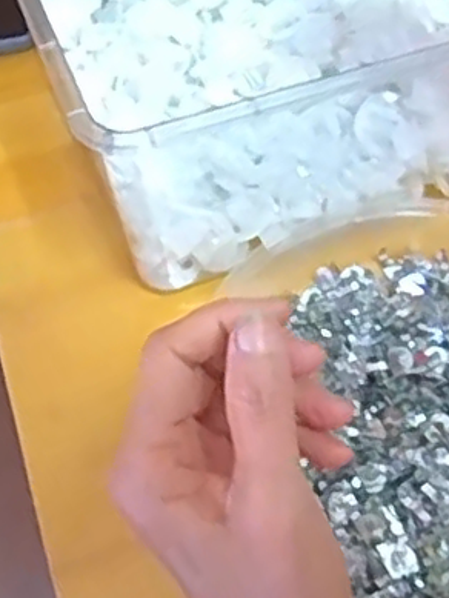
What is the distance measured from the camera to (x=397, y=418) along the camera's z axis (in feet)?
1.341

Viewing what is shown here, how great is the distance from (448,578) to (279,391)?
0.176 metres

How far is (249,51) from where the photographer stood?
0.524m

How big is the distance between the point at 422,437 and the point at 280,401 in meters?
0.177

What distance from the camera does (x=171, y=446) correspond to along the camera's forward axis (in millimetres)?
258

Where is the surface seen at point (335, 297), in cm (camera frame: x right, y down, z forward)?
(5.8, -0.2, 45.3)

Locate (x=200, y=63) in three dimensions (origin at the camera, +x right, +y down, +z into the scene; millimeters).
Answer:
(-15, -147, 526)

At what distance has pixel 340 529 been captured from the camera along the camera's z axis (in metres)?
0.377

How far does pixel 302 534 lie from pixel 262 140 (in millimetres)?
291

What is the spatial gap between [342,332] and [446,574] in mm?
118

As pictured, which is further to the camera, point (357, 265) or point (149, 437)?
point (357, 265)

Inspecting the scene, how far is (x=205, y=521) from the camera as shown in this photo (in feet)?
0.813

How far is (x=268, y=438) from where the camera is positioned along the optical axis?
0.243m

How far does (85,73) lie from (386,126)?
0.577 ft

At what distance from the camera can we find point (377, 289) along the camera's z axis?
1.481ft

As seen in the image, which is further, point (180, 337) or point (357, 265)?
point (357, 265)

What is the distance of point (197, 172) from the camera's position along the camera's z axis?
1.531 ft

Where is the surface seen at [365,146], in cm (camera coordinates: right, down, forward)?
(7.9, -8.5, 47.7)

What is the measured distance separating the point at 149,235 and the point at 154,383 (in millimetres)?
192

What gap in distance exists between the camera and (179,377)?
267 millimetres
